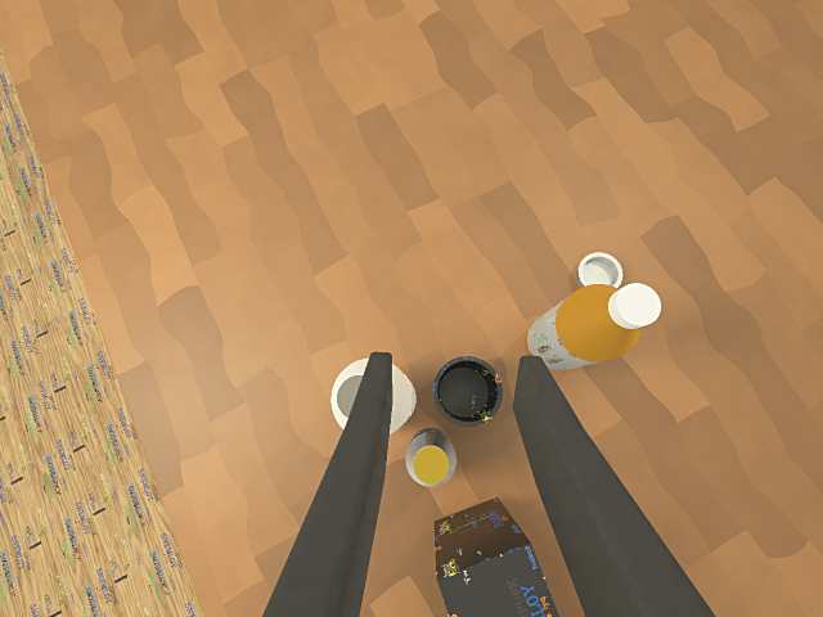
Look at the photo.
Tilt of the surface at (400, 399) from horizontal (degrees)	64
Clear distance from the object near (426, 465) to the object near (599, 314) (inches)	5
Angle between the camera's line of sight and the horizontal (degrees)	77
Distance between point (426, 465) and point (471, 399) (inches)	5
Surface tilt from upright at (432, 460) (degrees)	90
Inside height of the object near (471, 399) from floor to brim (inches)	2
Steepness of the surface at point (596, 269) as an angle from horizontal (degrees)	1
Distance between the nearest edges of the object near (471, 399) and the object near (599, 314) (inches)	2
